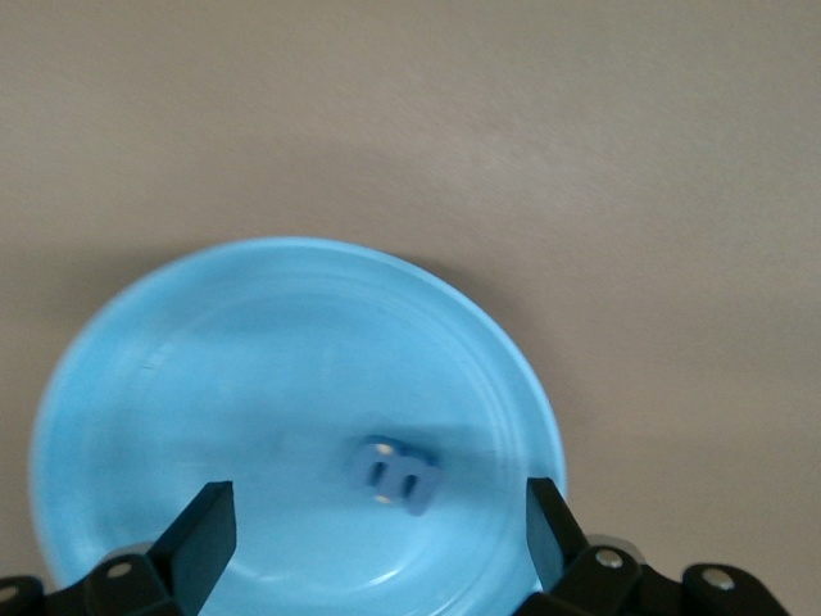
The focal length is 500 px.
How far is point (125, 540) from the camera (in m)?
0.200
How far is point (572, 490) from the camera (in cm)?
21.2
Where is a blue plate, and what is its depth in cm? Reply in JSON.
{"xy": [257, 333], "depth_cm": 19.2}
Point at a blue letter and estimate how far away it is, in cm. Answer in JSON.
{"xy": [399, 472], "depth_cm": 19.6}
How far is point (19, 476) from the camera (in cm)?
20.7
